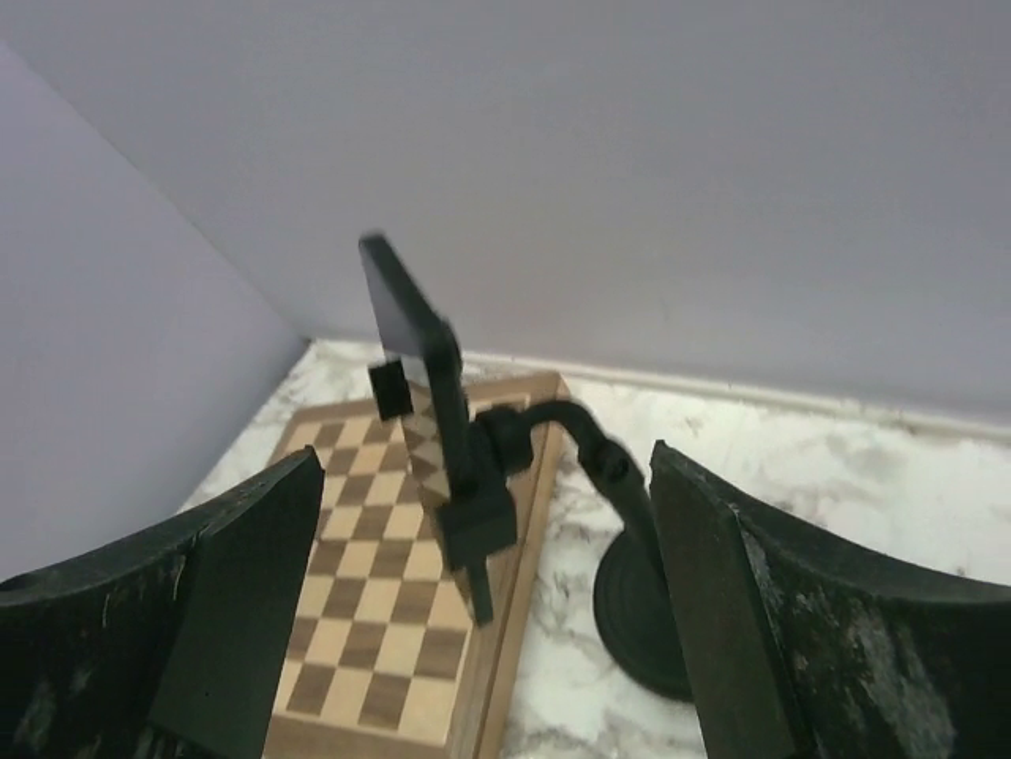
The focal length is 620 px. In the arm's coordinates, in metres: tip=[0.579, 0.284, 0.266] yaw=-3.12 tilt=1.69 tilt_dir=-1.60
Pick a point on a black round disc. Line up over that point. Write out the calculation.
Black round disc: pixel (634, 615)
Where the gripper would land: (709, 756)
Offset right in the image ~ -0.022 m
Offset up in the image ~ 0.067 m
Image right, in the arm's axes = (cos(yaw), sin(yaw)) = (cos(-3.12), sin(-3.12)) = (-1.000, -0.022)
Image up, in the arm's axes = (-sin(yaw), cos(yaw)) = (0.022, -1.000)
Move = offset right * image right + offset up * image up = -0.022 * (-1.000, -0.022) + 0.067 * (0.022, -1.000) = (0.023, -0.067) m
Goal = tip + move = (0.579, 0.284) + (0.023, -0.067) = (0.602, 0.217) m
Length of the move = sqrt(0.023**2 + (-0.067)**2) = 0.071 m
Already lined up (within 0.02 m)? 0.071 >= 0.02, so no
